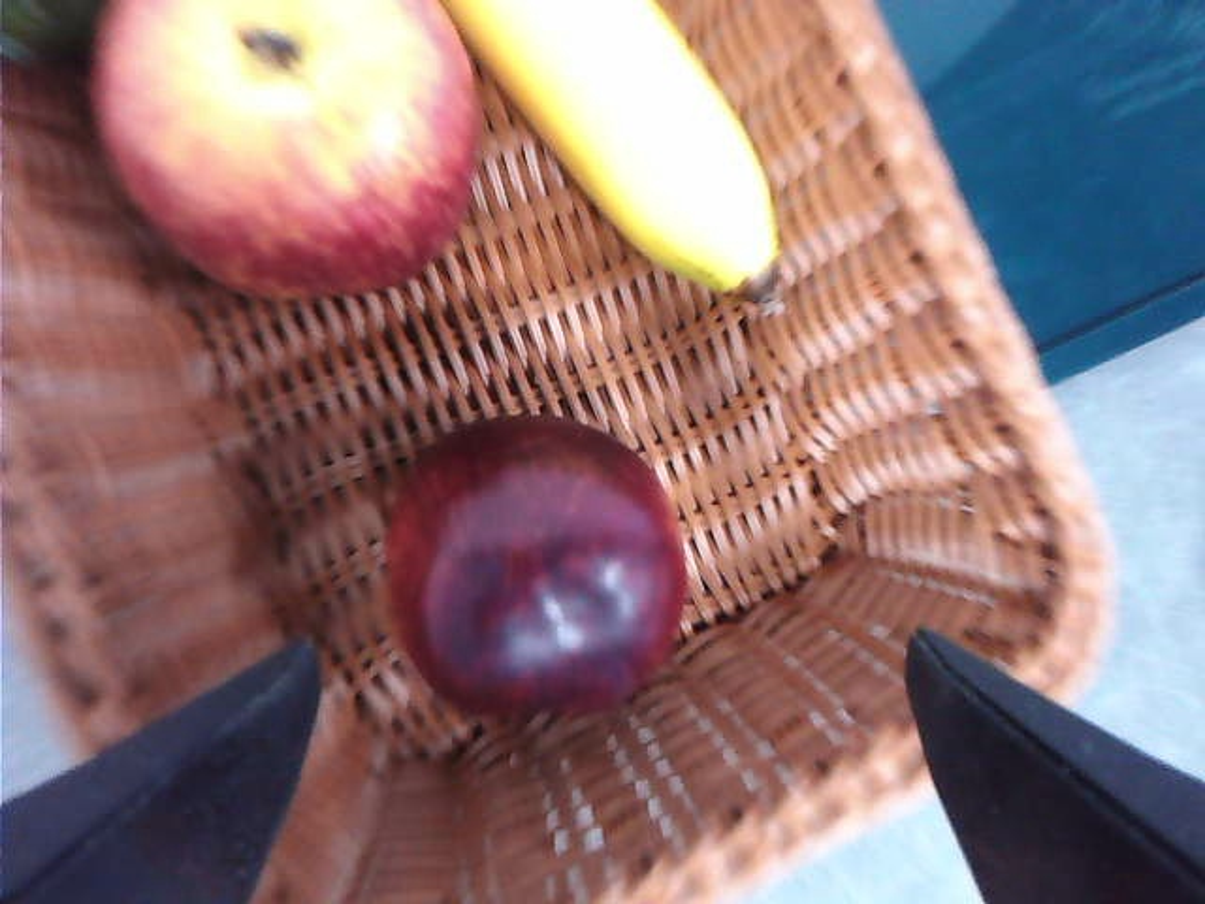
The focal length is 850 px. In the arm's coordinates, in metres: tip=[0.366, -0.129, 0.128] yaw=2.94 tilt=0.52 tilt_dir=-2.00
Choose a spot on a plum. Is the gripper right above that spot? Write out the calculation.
Plum: at (537, 564)
Spot straight below the gripper: (601, 643)
Offset right in the picture ≈ -0.012 m
Offset up in the picture ≈ 0.014 m
Picture right, in the arm's axes = (cos(yaw), sin(yaw)) = (cos(2.94), sin(2.94)) = (-0.980, 0.200)
Picture up, in the arm's axes = (-sin(yaw), cos(yaw)) = (-0.200, -0.980)
Move = offset right * picture right + offset up * picture up = -0.012 * (-0.980, 0.200) + 0.014 * (-0.200, -0.980) = (0.009, -0.016) m
Target = tip + move = (0.366, -0.129) + (0.009, -0.016) = (0.375, -0.145) m
Distance to move = sqrt(0.009^2 + (-0.016)^2) = 0.018 m
Lined up (within 0.02 m)? 0.018 < 0.02, so yes
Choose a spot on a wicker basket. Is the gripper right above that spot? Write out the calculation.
Wicker basket: at (887, 473)
Spot straight below the gripper: (601, 643)
Offset right in the picture ≈ 0.074 m
Offset up in the picture ≈ 0.036 m
Picture right, in the arm's axes = (cos(yaw), sin(yaw)) = (cos(2.94), sin(2.94)) = (-0.980, 0.200)
Picture up, in the arm's axes = (-sin(yaw), cos(yaw)) = (-0.200, -0.980)
Move = offset right * picture right + offset up * picture up = 0.074 * (-0.980, 0.200) + 0.036 * (-0.200, -0.980) = (-0.080, -0.020) m
Target = tip + move = (0.366, -0.129) + (-0.080, -0.020) = (0.286, -0.149) m
Distance to move = sqrt((-0.080)^2 + (-0.020)^2) = 0.082 m
Lined up (within 0.02 m)? 0.082 >= 0.02, so no
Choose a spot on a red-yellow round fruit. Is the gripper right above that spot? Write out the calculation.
Red-yellow round fruit: at (283, 142)
Spot straight below the gripper: (601, 643)
Offset right in the picture ≈ -0.056 m
Offset up in the picture ≈ 0.085 m
Picture right, in the arm's axes = (cos(yaw), sin(yaw)) = (cos(2.94), sin(2.94)) = (-0.980, 0.200)
Picture up, in the arm's axes = (-sin(yaw), cos(yaw)) = (-0.200, -0.980)
Move = offset right * picture right + offset up * picture up = -0.056 * (-0.980, 0.200) + 0.085 * (-0.200, -0.980) = (0.038, -0.095) m
Target = tip + move = (0.366, -0.129) + (0.038, -0.095) = (0.404, -0.224) m
Distance to move = sqrt(0.038^2 + (-0.095)^2) = 0.102 m
Lined up (within 0.02 m)? 0.102 >= 0.02, so no
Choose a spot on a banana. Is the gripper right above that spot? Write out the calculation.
Banana: at (633, 130)
Spot straight below the gripper: (601, 643)
Offset right in the picture ≈ 0.009 m
Offset up in the picture ≈ 0.106 m
Picture right, in the arm's axes = (cos(yaw), sin(yaw)) = (cos(2.94), sin(2.94)) = (-0.980, 0.200)
Picture up, in the arm's axes = (-sin(yaw), cos(yaw)) = (-0.200, -0.980)
Move = offset right * picture right + offset up * picture up = 0.009 * (-0.980, 0.200) + 0.106 * (-0.200, -0.980) = (-0.030, -0.102) m
Target = tip + move = (0.366, -0.129) + (-0.030, -0.102) = (0.336, -0.231) m
Distance to move = sqrt((-0.030)^2 + (-0.102)^2) = 0.106 m
Lined up (within 0.02 m)? 0.106 >= 0.02, so no
